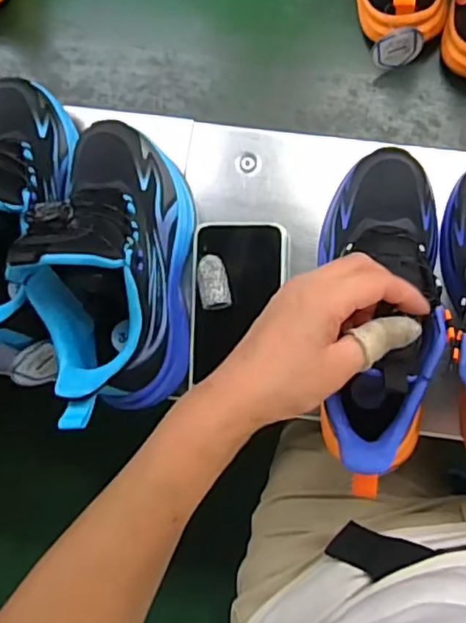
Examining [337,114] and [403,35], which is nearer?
[403,35]

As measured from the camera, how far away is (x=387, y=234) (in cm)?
41.0

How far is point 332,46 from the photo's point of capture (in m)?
0.530

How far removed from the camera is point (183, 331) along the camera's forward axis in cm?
49.7

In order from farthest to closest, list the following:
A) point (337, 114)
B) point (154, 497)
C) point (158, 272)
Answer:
point (337, 114) → point (158, 272) → point (154, 497)

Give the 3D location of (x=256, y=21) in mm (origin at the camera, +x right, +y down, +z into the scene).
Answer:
(26, -275, 553)

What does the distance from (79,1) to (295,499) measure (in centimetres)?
50.9

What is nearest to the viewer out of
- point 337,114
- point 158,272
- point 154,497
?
point 154,497

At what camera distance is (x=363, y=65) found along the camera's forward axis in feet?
1.699

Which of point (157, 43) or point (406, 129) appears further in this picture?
point (157, 43)

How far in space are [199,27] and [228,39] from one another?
0.099 feet

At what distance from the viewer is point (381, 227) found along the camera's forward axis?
1.364 ft

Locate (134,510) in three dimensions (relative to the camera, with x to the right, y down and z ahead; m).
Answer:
(-0.043, 0.095, 0.309)

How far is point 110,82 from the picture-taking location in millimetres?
576

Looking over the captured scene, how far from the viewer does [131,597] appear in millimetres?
326

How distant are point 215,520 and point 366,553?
0.578 ft

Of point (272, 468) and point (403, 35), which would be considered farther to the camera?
point (272, 468)

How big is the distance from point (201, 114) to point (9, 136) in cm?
15.4

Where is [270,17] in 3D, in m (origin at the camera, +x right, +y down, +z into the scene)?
(0.039, -0.279, 0.551)

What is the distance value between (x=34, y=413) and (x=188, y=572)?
99.3 centimetres

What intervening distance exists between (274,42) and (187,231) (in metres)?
0.202

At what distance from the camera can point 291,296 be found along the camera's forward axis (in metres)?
0.329

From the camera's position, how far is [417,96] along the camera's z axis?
50.2 centimetres
